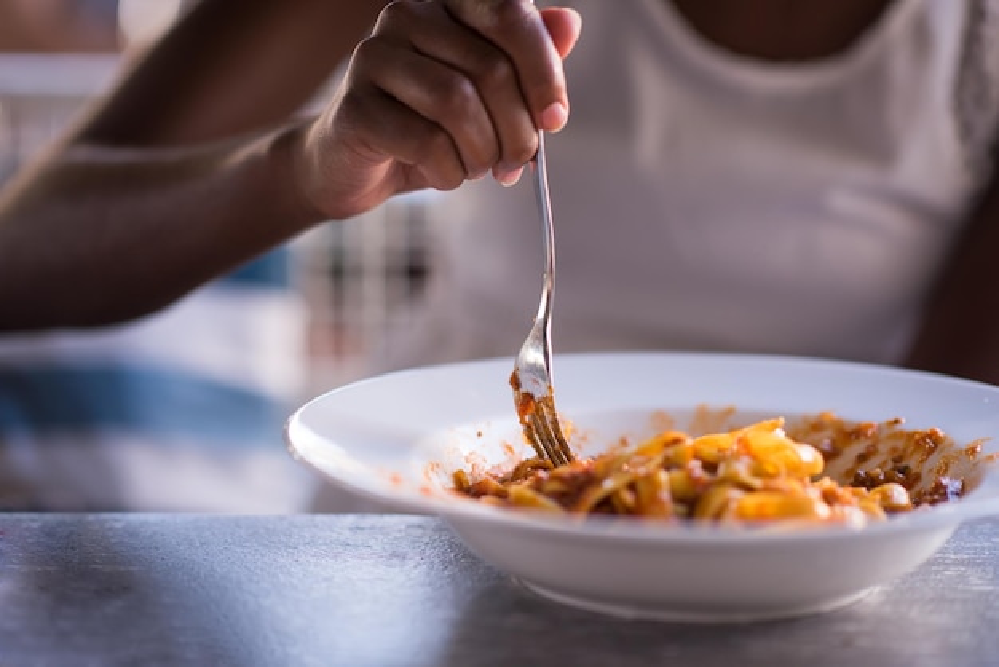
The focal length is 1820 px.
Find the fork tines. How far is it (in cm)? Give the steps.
Pixel: (548, 433)
Edge pixels: (537, 401), (560, 465)
Span in the image = sqrt((560 - 537)^2 + (465 - 401)^2) = 68 px
True span: about 2.6 cm
Distance = focal length * true span / span in the image = 1820 * 2.6 / 68 = 69.6 cm
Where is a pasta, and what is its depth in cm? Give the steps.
Pixel: (698, 481)
Edge pixels: (454, 481), (908, 490)
Span in the image = sqrt((908 - 454)^2 + (490 - 481)^2) = 454 px
True span: about 14.8 cm
Distance = focal length * true span / span in the image = 1820 * 14.8 / 454 = 59.3 cm
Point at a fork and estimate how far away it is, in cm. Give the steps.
Pixel: (540, 347)
Edge pixels: (540, 455), (543, 133)
Span in the image = sqrt((543 - 540)^2 + (455 - 133)^2) = 322 px
True span: about 12.3 cm
Distance = focal length * true span / span in the image = 1820 * 12.3 / 322 = 69.5 cm
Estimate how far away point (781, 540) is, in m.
0.525
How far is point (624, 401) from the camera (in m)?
0.721
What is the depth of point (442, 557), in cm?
65.1
